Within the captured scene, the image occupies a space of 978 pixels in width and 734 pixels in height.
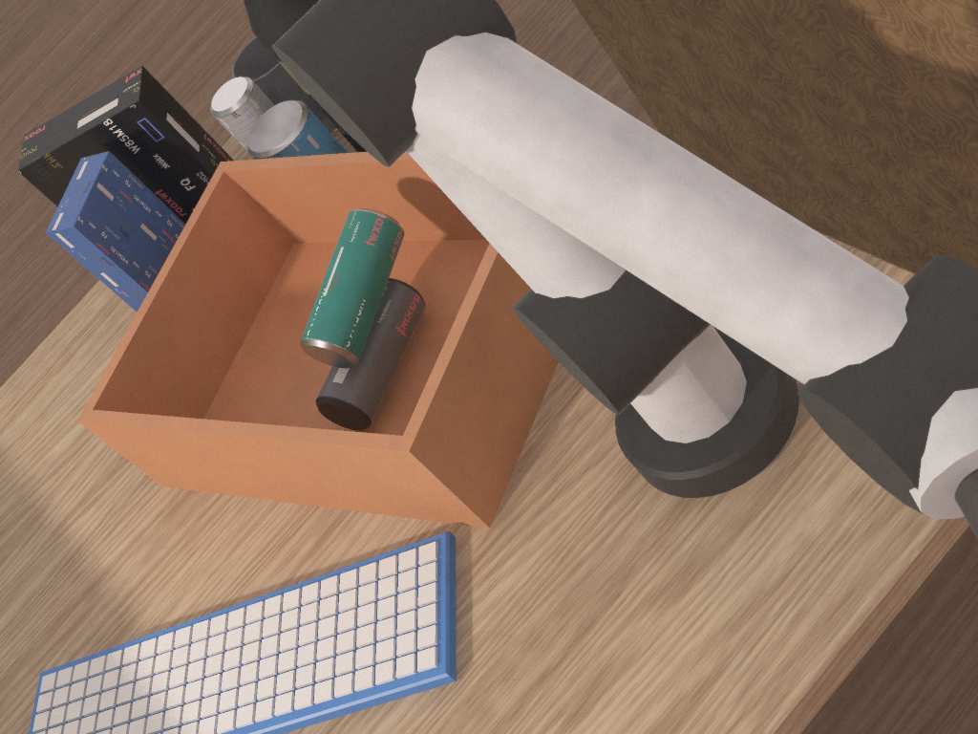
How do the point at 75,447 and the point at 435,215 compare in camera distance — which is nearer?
the point at 435,215

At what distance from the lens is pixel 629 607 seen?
112.7 centimetres

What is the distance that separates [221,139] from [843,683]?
81.55 inches

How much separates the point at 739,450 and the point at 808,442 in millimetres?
55

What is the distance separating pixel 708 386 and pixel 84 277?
8.519 feet

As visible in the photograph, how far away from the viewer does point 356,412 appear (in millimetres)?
1346

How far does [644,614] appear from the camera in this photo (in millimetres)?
1118

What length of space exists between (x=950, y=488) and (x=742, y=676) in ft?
0.765

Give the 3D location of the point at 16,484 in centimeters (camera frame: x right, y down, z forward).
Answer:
(-49.1, 12.2, 161.8)

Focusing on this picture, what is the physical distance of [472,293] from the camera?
4.017ft

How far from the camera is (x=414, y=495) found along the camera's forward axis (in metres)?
1.241

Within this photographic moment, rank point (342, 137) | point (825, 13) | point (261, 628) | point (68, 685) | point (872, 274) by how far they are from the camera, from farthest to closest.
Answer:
point (342, 137) → point (825, 13) → point (68, 685) → point (261, 628) → point (872, 274)

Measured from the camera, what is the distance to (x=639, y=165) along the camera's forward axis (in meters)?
0.922

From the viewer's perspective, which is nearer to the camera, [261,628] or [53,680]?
[261,628]

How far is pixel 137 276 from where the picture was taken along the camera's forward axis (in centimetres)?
154.4

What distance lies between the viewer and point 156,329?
146.0 cm

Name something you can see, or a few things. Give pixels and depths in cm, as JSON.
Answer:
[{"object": "can", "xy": [352, 288], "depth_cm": 133.0}, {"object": "keyboard", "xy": [273, 656], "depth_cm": 126.1}]

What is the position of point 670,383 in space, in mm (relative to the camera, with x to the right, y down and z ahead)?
(127, 12, 1085)
